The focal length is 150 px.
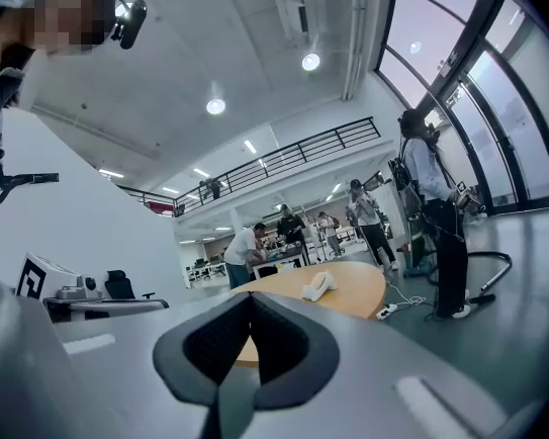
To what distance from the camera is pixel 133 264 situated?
1726mm

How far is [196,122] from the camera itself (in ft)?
12.203

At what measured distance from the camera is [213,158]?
17.060 feet

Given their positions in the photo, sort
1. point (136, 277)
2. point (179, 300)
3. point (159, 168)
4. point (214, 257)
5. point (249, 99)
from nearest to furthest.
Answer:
point (136, 277) < point (179, 300) < point (249, 99) < point (159, 168) < point (214, 257)

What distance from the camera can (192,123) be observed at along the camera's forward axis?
3691 mm

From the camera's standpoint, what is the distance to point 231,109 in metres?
3.748

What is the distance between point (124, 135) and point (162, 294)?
15.273 feet

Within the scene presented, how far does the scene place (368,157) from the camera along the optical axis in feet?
10.981

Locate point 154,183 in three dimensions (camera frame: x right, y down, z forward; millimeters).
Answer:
(-5023, -1534, 5179)

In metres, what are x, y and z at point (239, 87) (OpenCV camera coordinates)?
(-0.836, -3.518, 3.228)

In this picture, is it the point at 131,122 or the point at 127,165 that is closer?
the point at 131,122

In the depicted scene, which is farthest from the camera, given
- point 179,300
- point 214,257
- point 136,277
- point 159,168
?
point 214,257

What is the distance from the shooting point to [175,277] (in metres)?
2.510

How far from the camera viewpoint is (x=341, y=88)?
361.5 centimetres

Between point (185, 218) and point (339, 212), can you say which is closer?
point (185, 218)

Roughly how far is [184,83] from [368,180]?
6209mm

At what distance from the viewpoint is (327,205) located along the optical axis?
624.4 cm

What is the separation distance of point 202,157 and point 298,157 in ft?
11.305

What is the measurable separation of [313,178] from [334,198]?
279.6 centimetres

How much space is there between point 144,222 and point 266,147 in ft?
15.987

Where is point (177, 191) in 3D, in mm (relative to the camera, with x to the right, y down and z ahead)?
(-4582, -1338, 6321)

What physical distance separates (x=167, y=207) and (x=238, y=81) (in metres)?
4.438
